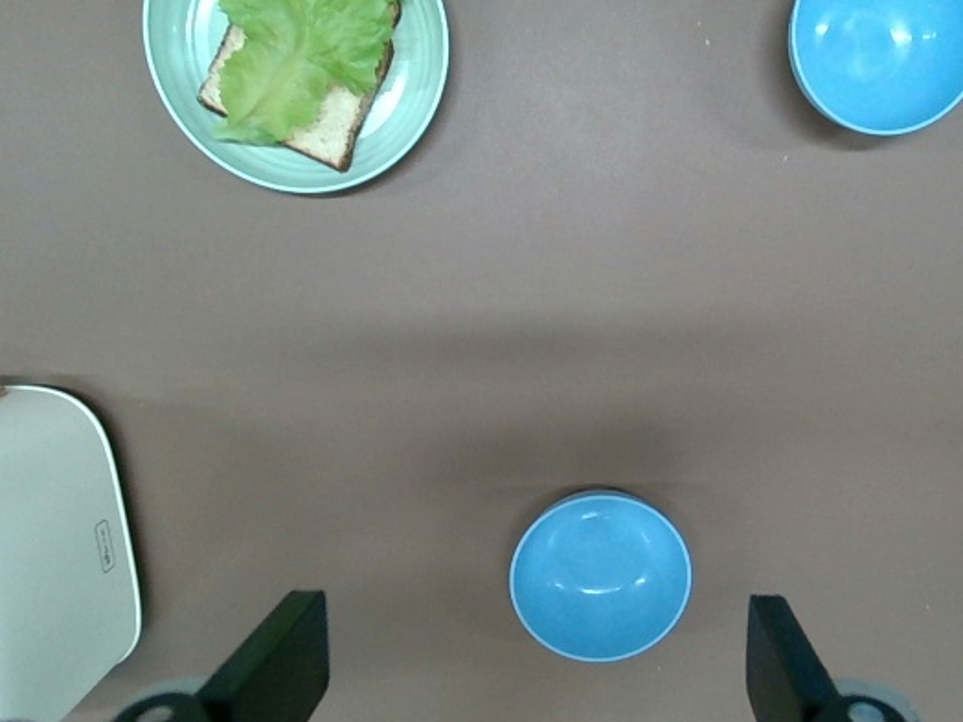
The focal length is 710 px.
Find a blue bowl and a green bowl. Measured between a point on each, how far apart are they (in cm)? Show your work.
Blue bowl: pixel (888, 28), depth ≈ 51.1 cm
Green bowl: pixel (186, 24), depth ≈ 48.5 cm
Offset in the image plane ≈ 49.3 cm
Depth offset = 51.1 - 48.5 = 2.6 cm
Total distance = √(offset in the image plane² + depth offset²) = √(49.3² + 2.6²) = 49.4 cm
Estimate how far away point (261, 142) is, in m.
0.495
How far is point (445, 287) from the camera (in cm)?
53.4
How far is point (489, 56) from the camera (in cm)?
50.5
